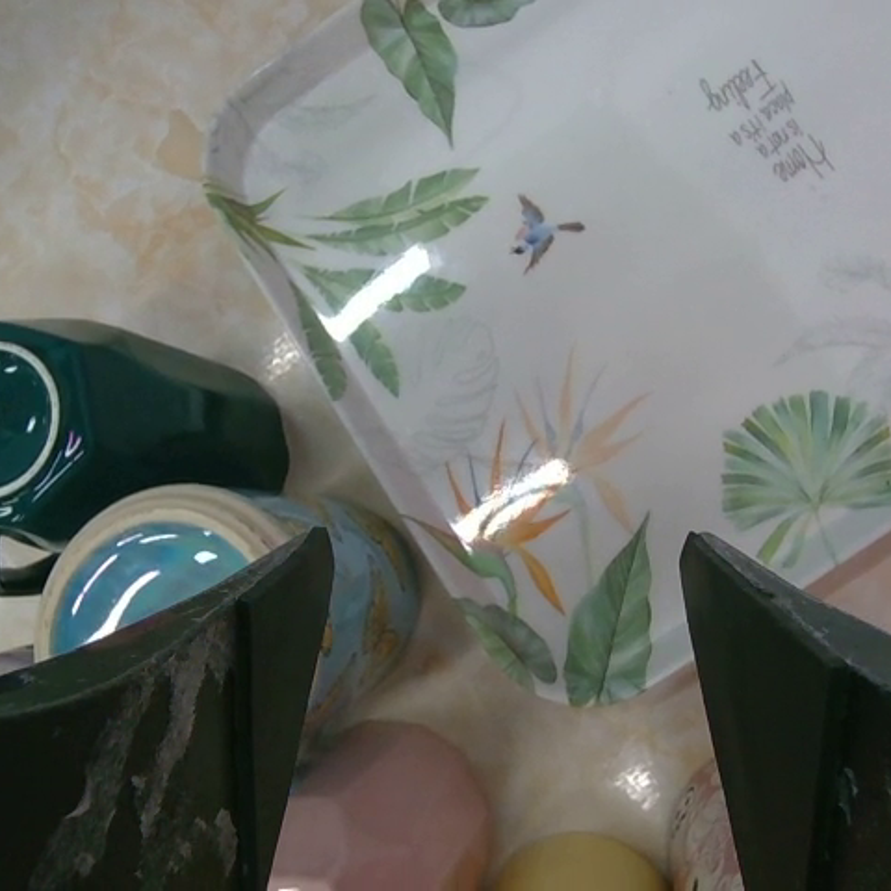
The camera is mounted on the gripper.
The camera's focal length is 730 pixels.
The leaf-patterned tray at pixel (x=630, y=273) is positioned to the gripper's right.
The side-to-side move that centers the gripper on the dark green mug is 12.8 centimeters to the left.
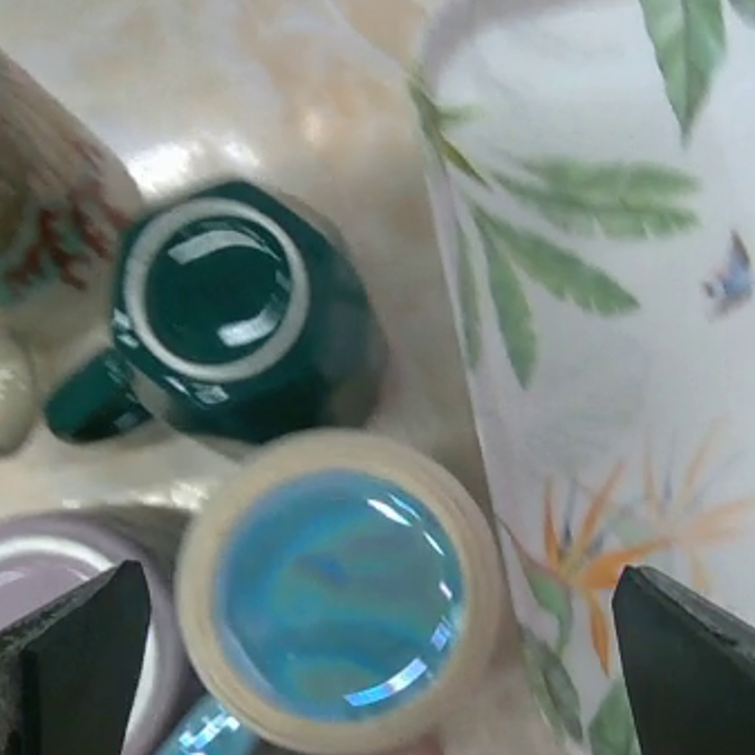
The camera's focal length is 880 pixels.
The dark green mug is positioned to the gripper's left.
